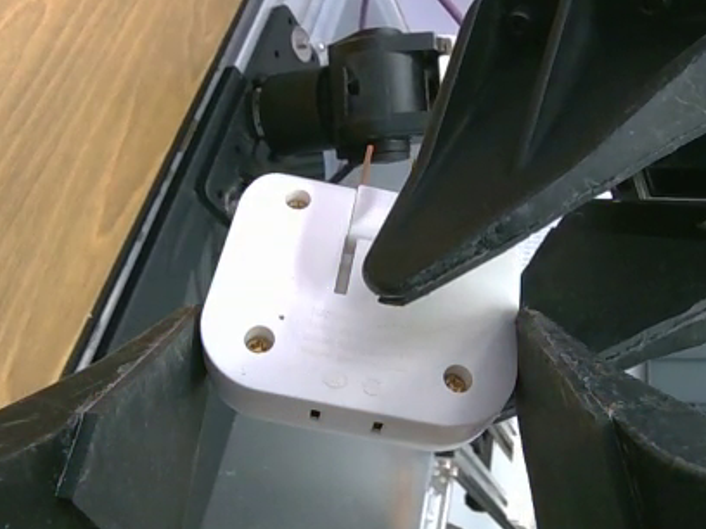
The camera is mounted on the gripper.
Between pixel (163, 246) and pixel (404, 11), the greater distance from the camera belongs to pixel (404, 11).
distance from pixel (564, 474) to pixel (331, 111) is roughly 39.6 centimetres
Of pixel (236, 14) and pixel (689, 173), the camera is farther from pixel (236, 14).
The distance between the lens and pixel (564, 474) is 10.1 centimetres.
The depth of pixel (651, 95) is 11.4 centimetres.
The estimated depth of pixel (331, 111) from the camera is 46.9 centimetres.
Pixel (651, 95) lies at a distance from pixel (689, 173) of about 6.3 centimetres.
